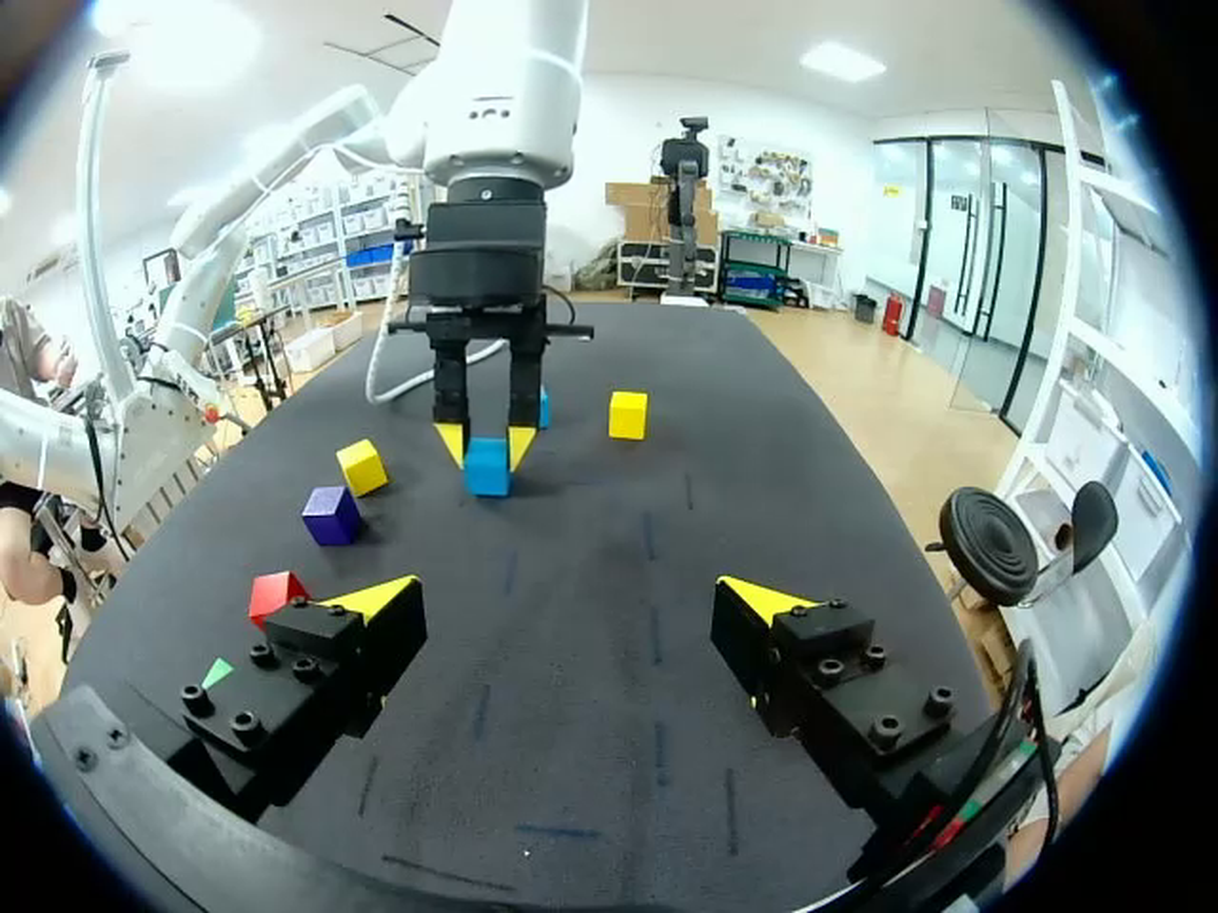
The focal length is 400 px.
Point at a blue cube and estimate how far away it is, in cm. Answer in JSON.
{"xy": [488, 476], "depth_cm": 27.4}
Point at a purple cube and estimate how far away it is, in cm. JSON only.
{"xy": [332, 514], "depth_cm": 22.5}
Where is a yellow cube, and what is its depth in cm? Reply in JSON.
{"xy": [362, 465], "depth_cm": 27.7}
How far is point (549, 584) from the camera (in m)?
0.221
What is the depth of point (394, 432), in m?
0.361
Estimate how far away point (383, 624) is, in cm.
7.9
